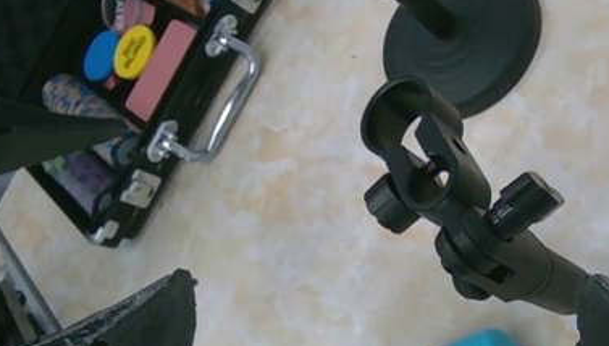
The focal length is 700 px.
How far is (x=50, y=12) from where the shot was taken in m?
0.728

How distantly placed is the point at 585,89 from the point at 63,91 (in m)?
0.485

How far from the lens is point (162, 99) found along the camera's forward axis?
1.899 ft

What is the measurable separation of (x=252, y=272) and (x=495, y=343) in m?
0.220

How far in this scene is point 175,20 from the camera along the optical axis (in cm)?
63.3

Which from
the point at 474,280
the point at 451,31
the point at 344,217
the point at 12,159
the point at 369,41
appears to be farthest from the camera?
the point at 369,41

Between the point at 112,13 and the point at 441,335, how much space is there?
46.9 centimetres

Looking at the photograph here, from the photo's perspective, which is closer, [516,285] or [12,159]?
[516,285]

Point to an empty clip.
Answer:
[422, 146]

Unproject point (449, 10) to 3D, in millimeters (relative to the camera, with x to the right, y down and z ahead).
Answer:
(93, -103, 440)

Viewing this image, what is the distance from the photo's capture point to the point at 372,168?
467 mm

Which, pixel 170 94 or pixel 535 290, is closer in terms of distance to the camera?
pixel 535 290

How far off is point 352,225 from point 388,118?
0.797 ft

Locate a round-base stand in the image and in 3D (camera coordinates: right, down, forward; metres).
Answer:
(464,34), at (0.100, -0.086, 0.428)

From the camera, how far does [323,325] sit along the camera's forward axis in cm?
45.5

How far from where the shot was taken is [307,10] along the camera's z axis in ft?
1.846

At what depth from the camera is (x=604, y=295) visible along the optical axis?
4.82 inches

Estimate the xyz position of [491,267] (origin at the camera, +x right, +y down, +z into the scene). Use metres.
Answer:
(0.060, 0.030, 0.218)

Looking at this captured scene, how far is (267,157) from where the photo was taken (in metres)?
0.539
